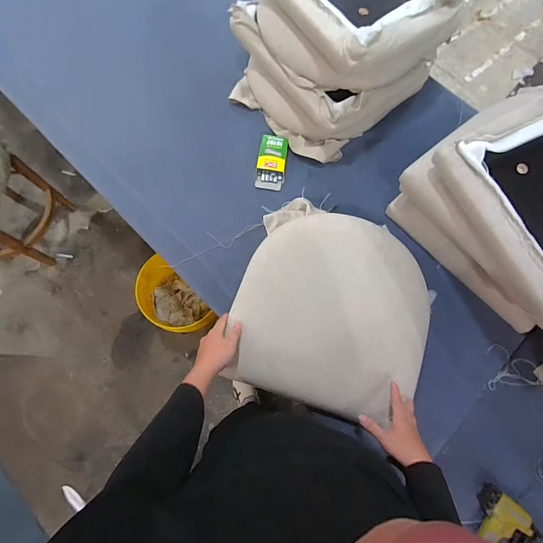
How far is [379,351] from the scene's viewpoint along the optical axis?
2.369ft

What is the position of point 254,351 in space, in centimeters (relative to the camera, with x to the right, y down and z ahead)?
(-3.7, 17.1, 70.9)

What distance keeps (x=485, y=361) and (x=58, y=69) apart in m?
1.48

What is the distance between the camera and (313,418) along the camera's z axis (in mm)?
776

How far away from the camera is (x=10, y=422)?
56.99 inches

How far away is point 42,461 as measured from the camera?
56.02 inches

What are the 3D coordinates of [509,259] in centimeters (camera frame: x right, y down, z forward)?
(44.7, -2.3, 62.2)

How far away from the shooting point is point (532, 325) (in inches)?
29.39

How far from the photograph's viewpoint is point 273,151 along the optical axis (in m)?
0.93

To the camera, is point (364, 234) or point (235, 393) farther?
point (235, 393)

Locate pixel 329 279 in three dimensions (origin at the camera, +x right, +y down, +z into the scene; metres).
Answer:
(0.131, 0.018, 0.753)

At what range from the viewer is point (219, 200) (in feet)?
3.08

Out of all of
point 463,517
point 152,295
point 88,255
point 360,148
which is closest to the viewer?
point 463,517

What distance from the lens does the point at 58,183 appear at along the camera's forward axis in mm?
1790

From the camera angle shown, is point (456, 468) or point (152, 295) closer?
point (456, 468)

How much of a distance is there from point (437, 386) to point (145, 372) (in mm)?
1236

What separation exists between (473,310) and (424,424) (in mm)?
307

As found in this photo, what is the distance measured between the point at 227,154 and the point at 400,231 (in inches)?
21.07

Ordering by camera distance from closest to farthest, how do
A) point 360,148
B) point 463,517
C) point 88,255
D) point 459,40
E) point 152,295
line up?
1. point 463,517
2. point 360,148
3. point 152,295
4. point 88,255
5. point 459,40

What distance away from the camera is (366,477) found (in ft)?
1.44

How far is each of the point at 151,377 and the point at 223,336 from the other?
1.00 meters

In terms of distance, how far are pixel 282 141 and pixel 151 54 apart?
55.2cm

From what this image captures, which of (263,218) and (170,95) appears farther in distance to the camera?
(170,95)
